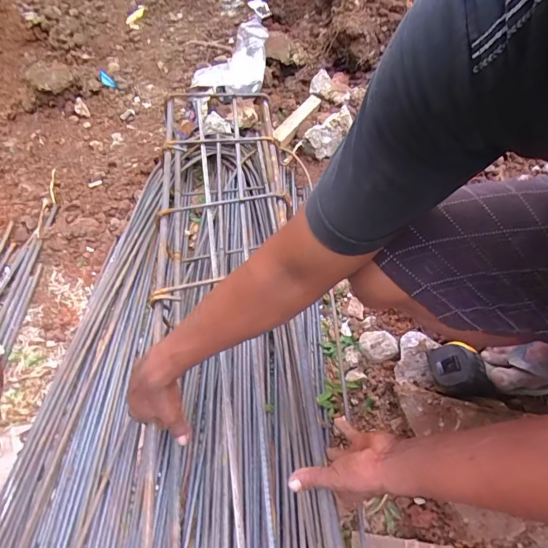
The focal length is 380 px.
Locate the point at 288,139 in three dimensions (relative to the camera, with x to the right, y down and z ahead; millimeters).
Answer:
(37, -340, 952)

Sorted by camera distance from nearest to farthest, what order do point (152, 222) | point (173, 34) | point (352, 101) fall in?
point (152, 222), point (352, 101), point (173, 34)

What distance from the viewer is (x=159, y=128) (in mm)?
989

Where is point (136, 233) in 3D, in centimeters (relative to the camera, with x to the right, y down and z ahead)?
(-28.8, -8.5, 78.5)

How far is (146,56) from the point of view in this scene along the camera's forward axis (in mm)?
1067

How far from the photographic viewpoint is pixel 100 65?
1.066 m

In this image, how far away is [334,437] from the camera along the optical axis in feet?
2.021

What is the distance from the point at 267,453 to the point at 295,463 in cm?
5.3

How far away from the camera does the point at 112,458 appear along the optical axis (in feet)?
1.879

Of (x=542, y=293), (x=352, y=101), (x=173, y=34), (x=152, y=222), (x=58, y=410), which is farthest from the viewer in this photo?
(x=173, y=34)

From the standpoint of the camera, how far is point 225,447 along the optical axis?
22.46 inches

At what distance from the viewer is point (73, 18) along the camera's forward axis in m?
1.071

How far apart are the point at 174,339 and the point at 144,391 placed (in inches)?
3.65

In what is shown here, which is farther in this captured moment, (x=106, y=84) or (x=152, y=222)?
(x=106, y=84)

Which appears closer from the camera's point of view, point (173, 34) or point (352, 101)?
point (352, 101)

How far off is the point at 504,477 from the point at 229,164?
0.814 metres

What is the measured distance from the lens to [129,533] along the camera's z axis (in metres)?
0.533

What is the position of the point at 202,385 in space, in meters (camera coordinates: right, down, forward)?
(-0.120, 0.188, 0.635)

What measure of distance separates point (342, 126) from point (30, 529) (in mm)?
962

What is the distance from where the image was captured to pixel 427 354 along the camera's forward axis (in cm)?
61.3

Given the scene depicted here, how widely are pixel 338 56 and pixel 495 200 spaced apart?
2.678 ft

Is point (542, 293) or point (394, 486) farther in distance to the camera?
point (394, 486)

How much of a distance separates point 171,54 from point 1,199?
1.965 ft
